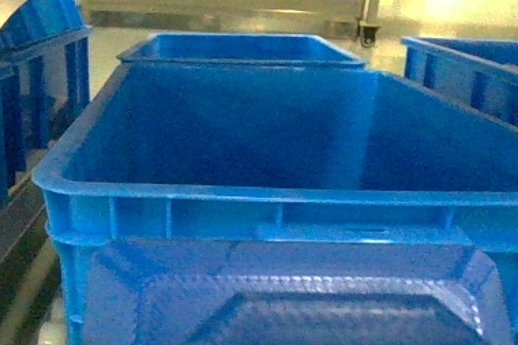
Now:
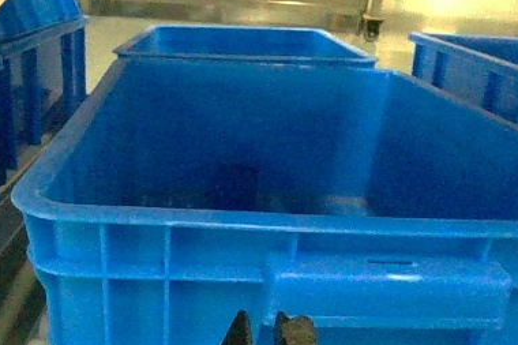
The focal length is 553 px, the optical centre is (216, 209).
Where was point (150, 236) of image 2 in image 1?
[153, 209]
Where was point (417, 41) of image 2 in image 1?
[408, 45]
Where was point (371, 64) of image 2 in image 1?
[361, 66]
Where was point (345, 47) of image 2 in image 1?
[337, 50]
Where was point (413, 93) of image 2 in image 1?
[399, 91]
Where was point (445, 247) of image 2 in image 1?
[413, 216]
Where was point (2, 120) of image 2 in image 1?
[11, 124]
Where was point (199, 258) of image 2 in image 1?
[196, 228]
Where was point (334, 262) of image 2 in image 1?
[315, 230]
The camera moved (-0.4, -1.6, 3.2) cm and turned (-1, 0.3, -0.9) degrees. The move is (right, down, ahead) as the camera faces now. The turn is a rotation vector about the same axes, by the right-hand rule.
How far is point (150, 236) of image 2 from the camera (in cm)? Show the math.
In image 1: (153, 209)
Lens distortion: small
Corrected for the turn = (153, 209) rotated by (1, -0.3, 0.9) degrees = (150, 198)
Shift in y = 198 - 236 = -38 px
Pixels from centre = 198 - 209 = -11 px
Depth = (focal length * move down - pixels from centre * move ahead) / shift = (553 * (-1.6) - (-11) * 3.2) / (-38) = (-884.8 - (-35.2)) / (-38) = -849.6 / (-38) = 22.4 cm
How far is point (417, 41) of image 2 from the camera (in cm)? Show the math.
In image 1: (408, 45)
Lens distortion: small
Corrected for the turn = (408, 45) rotated by (1, -0.3, 0.9) degrees = (408, 38)
Shift in x = 408 - 417 = -9 px, too small to triangulate
Depth: about 97.5 cm
